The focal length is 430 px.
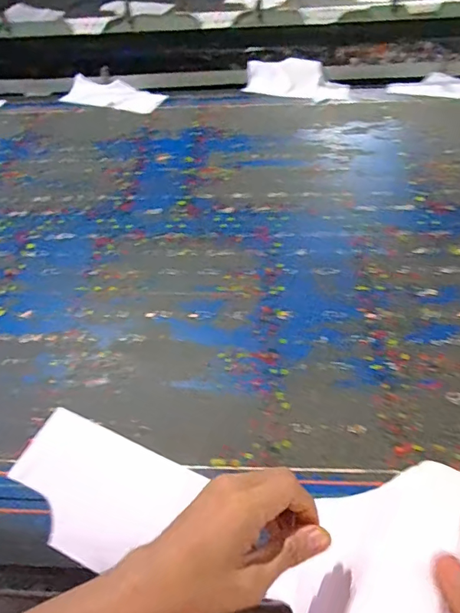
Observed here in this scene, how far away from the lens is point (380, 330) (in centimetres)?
69.9

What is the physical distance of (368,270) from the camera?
78.2 centimetres

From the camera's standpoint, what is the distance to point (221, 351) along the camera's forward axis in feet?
2.247

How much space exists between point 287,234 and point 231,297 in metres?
0.197

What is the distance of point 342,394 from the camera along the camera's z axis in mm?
631

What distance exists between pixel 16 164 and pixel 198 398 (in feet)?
2.844

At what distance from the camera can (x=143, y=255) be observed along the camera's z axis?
2.761ft

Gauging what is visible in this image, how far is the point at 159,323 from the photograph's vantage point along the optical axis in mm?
719

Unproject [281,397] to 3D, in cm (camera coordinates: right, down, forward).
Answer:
(7.7, 13.6, 63.6)

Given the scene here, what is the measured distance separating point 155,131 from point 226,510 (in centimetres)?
107.6

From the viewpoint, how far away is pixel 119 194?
987 mm

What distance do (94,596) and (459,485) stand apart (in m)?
0.268

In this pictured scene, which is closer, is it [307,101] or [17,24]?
[307,101]

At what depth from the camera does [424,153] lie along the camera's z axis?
3.333ft

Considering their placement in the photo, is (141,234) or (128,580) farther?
(141,234)

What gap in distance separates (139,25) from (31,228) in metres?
1.393

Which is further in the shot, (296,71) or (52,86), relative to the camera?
(52,86)

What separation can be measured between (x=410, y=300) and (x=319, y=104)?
749mm

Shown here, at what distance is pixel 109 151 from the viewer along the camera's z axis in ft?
3.689

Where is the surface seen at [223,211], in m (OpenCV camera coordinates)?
(-0.013, -0.206, 0.918)

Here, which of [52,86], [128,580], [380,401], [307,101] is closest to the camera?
[128,580]

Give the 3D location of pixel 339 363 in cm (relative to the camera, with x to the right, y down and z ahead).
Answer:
(17.1, 8.9, 65.9)

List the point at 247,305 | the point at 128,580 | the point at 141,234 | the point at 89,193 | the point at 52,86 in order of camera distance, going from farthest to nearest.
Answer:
the point at 52,86
the point at 89,193
the point at 141,234
the point at 247,305
the point at 128,580
